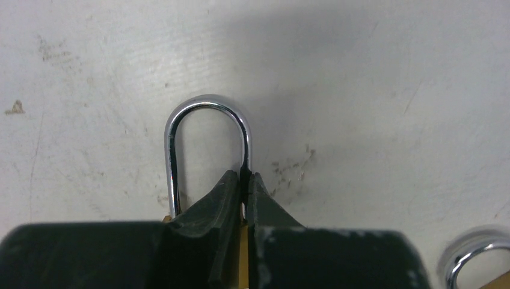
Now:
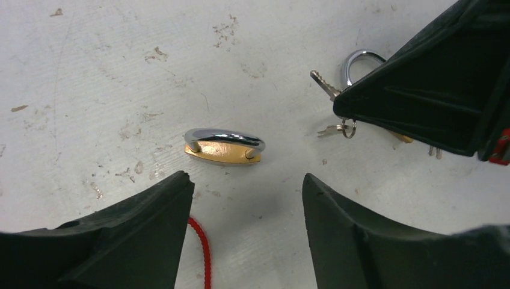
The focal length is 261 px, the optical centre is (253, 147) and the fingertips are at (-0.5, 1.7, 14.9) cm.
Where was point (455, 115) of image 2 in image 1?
out of view
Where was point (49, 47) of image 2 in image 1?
[11, 164]
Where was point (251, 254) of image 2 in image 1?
out of view
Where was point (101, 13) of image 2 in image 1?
[89, 117]
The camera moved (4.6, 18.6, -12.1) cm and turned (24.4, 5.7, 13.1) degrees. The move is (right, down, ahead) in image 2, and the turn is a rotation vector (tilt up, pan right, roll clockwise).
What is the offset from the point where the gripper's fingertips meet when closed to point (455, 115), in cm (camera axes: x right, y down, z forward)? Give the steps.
Same point in image 1: out of view, so can't triangulate
Depth ~ 13.4 cm
Right of the camera = (x - centre x) * depth / focal length = (455 - 253) * 13.4 / 261 = 10.4 cm
Down from the camera = (y - centre y) * depth / focal length = (115 - 147) * 13.4 / 261 = -1.6 cm
Offset = (right, down, depth) - fingertips = (10.4, -1.6, 13.4) - (-0.5, 1.7, 14.9) = (10.9, -3.3, -1.5) cm
Between the fingers? no
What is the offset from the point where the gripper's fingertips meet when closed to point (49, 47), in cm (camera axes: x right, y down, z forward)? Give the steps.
Same point in image 1: (11, 164)
Lens distortion: small
Corrected for the turn = (11, 164) rotated by (-24.4, -5.7, -13.1) degrees = (-72, 378)
Disparity in y = 378 - 47 = 331 px
Pixels from centre = 378 - 147 = 231 px
Depth = (focal length * move down - pixels from centre * move ahead) / disparity = (261 * 18.6 - 231 * (-12.1)) / 331 = (4854.6 - (-2795.1)) / 331 = 7649.7 / 331 = 23.1 cm
Right of the camera ~ -18.4 cm
Down from the camera ~ -9.0 cm
Offset = (right, down, depth) - fingertips = (-18.4, -9.0, 23.1) - (-0.5, 1.7, 14.9) = (-17.9, -10.7, 8.2) cm
Between the fingers? no
